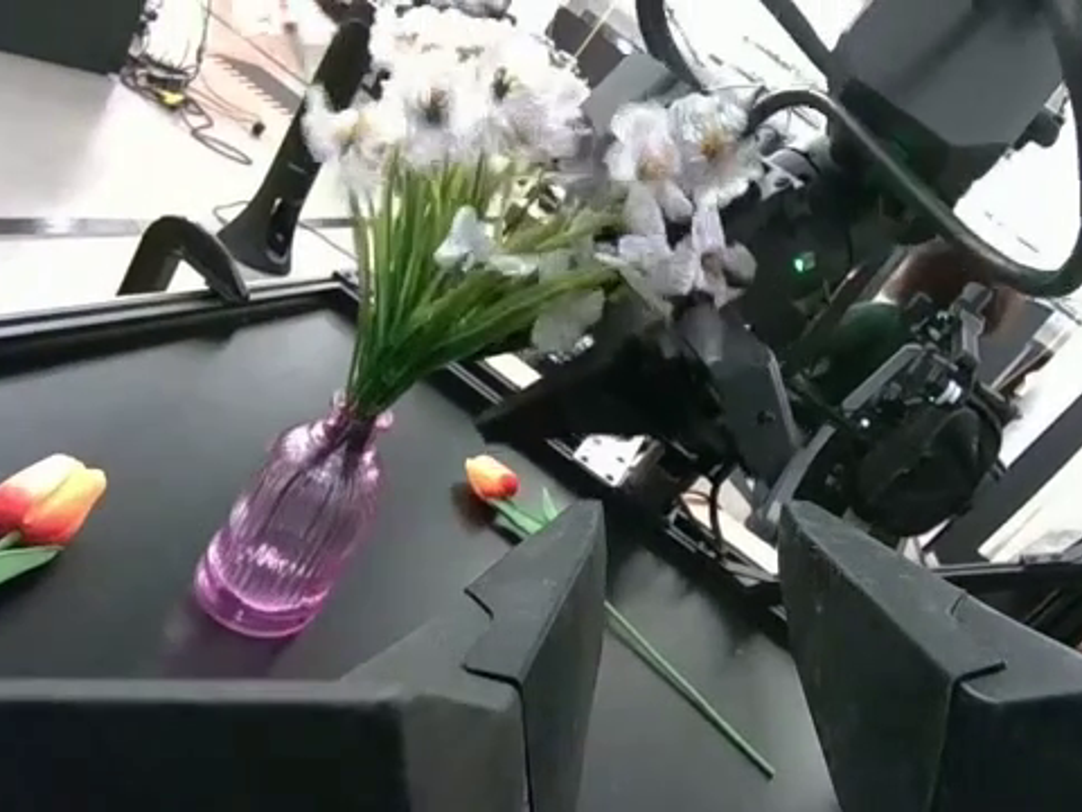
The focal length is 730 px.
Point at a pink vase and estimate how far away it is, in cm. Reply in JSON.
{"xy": [291, 533], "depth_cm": 34.2}
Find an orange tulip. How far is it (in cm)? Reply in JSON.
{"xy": [490, 477], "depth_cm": 57.6}
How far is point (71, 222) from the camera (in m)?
2.29
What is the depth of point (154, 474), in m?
0.40
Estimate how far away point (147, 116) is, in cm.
325.1
